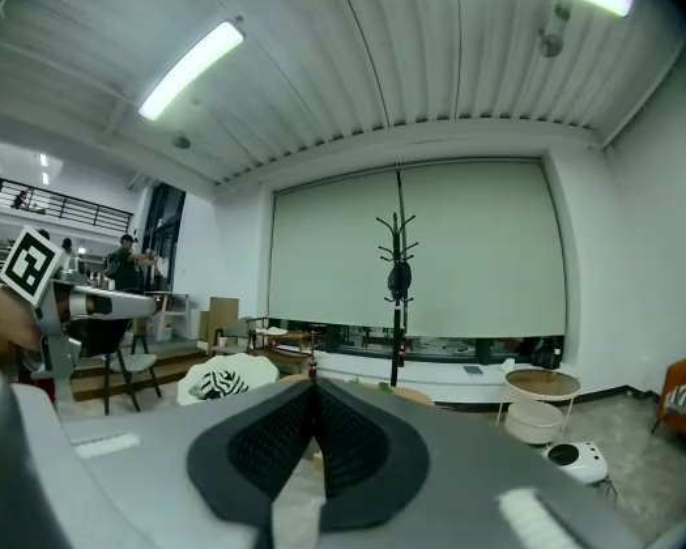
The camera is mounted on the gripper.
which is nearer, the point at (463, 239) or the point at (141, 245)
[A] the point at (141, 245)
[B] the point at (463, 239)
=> [B] the point at (463, 239)
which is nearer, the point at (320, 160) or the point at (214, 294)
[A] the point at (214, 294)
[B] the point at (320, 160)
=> [B] the point at (320, 160)
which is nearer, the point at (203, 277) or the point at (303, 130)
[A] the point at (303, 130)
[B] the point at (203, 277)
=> [A] the point at (303, 130)
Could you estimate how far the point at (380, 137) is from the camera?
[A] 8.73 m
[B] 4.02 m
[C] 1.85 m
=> [C] 1.85 m
